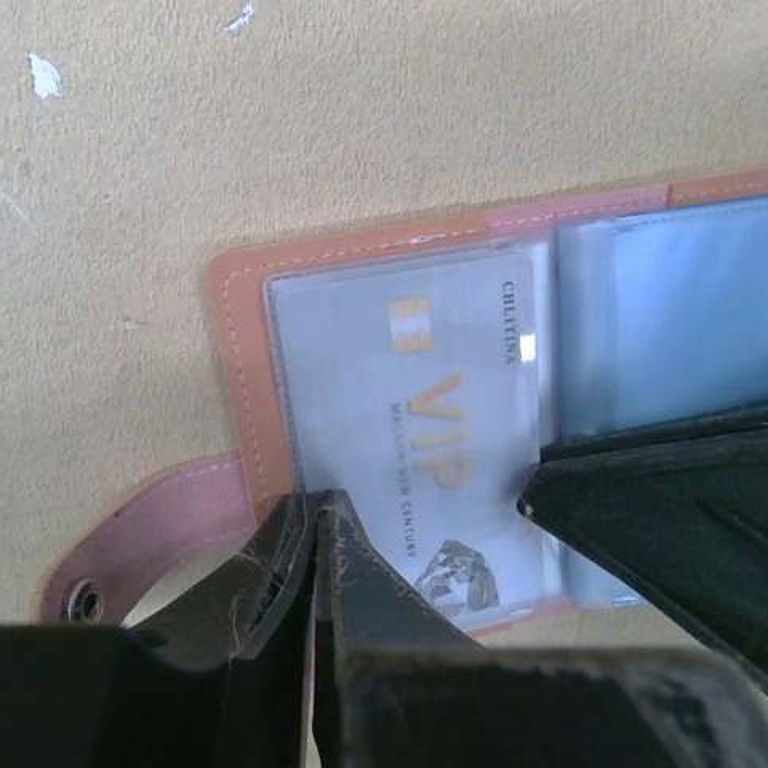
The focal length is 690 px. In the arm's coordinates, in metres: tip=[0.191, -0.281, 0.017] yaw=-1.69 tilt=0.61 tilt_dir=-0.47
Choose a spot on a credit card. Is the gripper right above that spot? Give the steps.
Credit card: pixel (410, 416)
Spot straight below the gripper: (311, 492)
Error right in the picture ~ 0.021 m
Error up in the picture ~ 0.019 m
Picture right, in the arm's axes = (cos(yaw), sin(yaw)) = (cos(-1.69), sin(-1.69)) = (-0.119, -0.993)
Picture up, in the arm's axes = (-sin(yaw), cos(yaw)) = (0.993, -0.119)
Move = error right * picture right + error up * picture up = 0.021 * (-0.119, -0.993) + 0.019 * (0.993, -0.119) = (0.016, -0.023) m
Target = tip + move = (0.191, -0.281) + (0.016, -0.023) = (0.207, -0.304) m
Length of the move = sqrt(0.016**2 + (-0.023)**2) = 0.028 m
Lined up (within 0.02 m)? 0.028 >= 0.02, so no
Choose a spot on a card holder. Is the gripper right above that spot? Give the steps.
Card holder: pixel (229, 320)
Spot straight below the gripper: (311, 492)
Error right in the picture ~ -0.017 m
Error up in the picture ~ 0.039 m
Picture right, in the arm's axes = (cos(yaw), sin(yaw)) = (cos(-1.69), sin(-1.69)) = (-0.119, -0.993)
Picture up, in the arm's axes = (-sin(yaw), cos(yaw)) = (0.993, -0.119)
Move = error right * picture right + error up * picture up = -0.017 * (-0.119, -0.993) + 0.039 * (0.993, -0.119) = (0.041, 0.012) m
Target = tip + move = (0.191, -0.281) + (0.041, 0.012) = (0.232, -0.269) m
Length of the move = sqrt(0.041**2 + 0.012**2) = 0.043 m
Lined up (within 0.02 m)? 0.043 >= 0.02, so no
